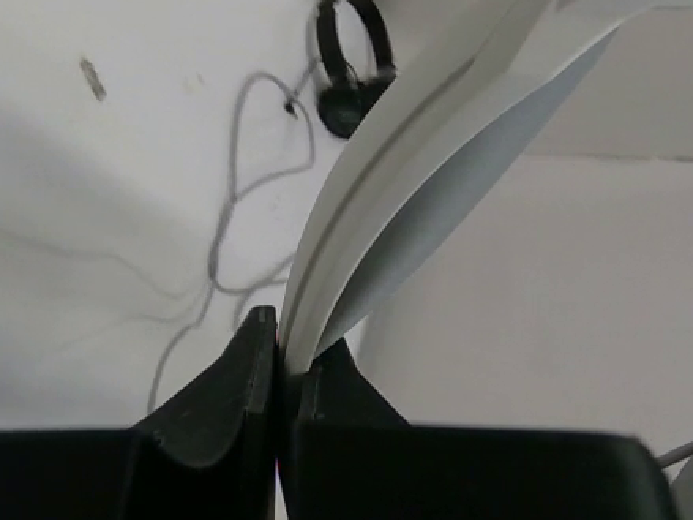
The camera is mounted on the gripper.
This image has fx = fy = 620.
How far from the camera would you say the headband at (449, 109) is?
Answer:
Roughly 90 mm
Which is the far one, the spot at (256, 245) or the spot at (553, 143)?
Answer:
The spot at (553, 143)
Estimate the camera's range to the spot at (265, 369).
Answer:
Roughly 105 mm
What is the distance between the camera and the spot at (666, 30)?
Answer:
Roughly 654 mm
Is the spot at (103, 75) or the spot at (649, 402) the nearer one?
Answer:
The spot at (103, 75)
